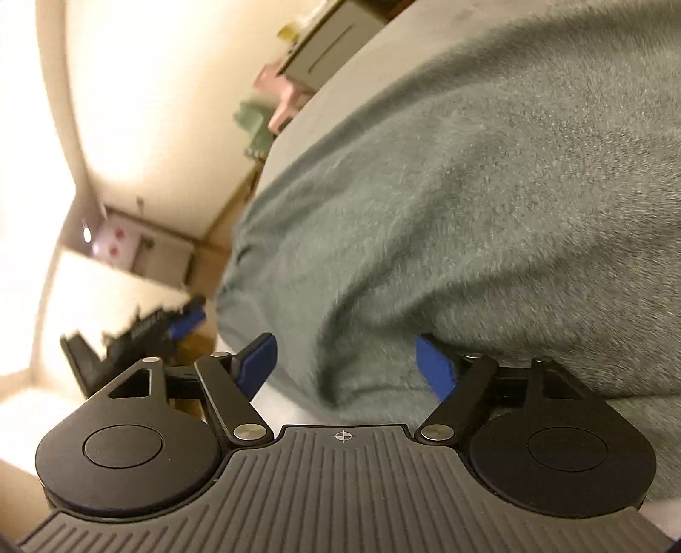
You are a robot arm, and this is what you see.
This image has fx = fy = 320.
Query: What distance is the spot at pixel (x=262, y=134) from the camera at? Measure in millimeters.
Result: ~2189 millimeters
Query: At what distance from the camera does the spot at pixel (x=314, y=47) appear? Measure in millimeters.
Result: ~1271 millimeters
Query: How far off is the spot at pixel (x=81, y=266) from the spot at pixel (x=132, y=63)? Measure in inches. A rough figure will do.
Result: ~121 inches
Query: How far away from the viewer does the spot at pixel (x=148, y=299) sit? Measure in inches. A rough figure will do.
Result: ~157 inches
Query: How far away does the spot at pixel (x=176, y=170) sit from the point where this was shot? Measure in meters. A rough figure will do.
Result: ~3.13 meters
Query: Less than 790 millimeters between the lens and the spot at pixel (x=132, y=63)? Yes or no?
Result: no
